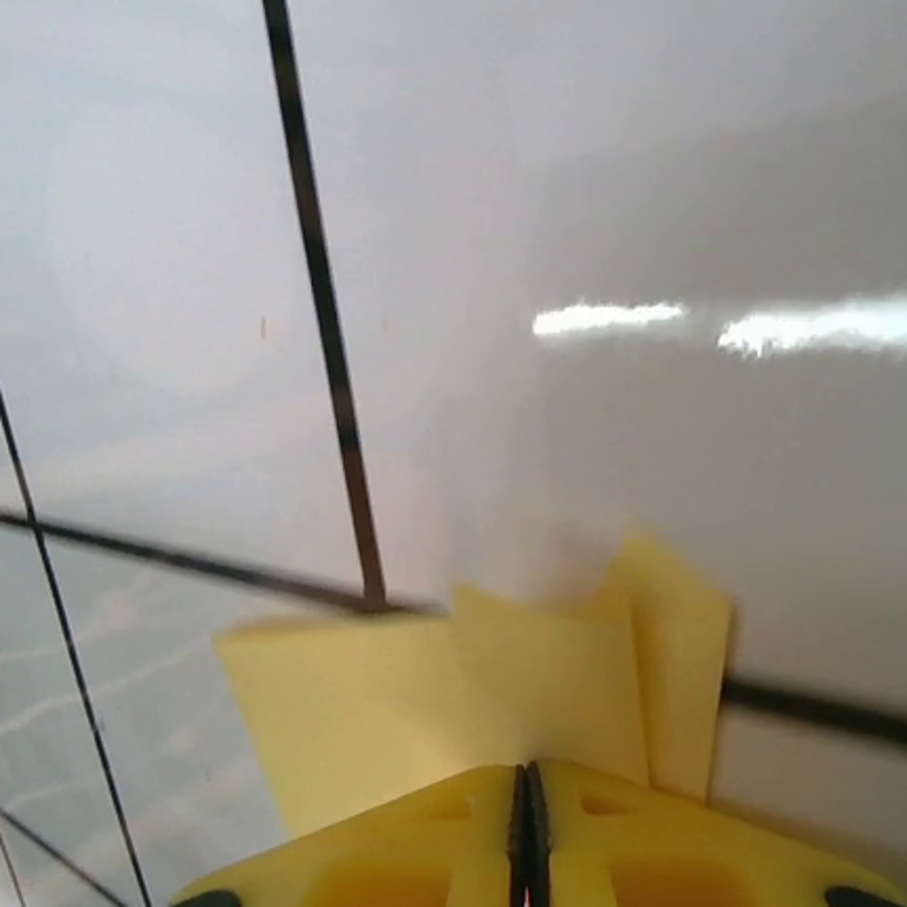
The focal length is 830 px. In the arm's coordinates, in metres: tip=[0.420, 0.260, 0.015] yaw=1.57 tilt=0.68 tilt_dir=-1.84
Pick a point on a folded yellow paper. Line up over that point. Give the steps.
Folded yellow paper: at (514, 676)
Going straight down, the gripper lands at: (540, 796)
Offset right in the image ~ -0.002 m
Offset up in the image ~ 0.015 m
Image right, in the arm's axes = (cos(yaw), sin(yaw)) = (cos(1.57), sin(1.57)) = (0.001, 1.000)
Image up, in the arm's axes = (-sin(yaw), cos(yaw)) = (-1.000, 0.001)
Move = offset right * image right + offset up * image up = -0.002 * (0.001, 1.000) + 0.015 * (-1.000, 0.001) = (-0.015, -0.002) m
New position = tip + move = (0.420, 0.260) + (-0.015, -0.002) = (0.405, 0.258) m
Distance to move = sqrt((-0.015)**2 + (-0.002)**2) = 0.015 m
Lined up before moving (within 0.02 m)? 0.015 < 0.02, so yes
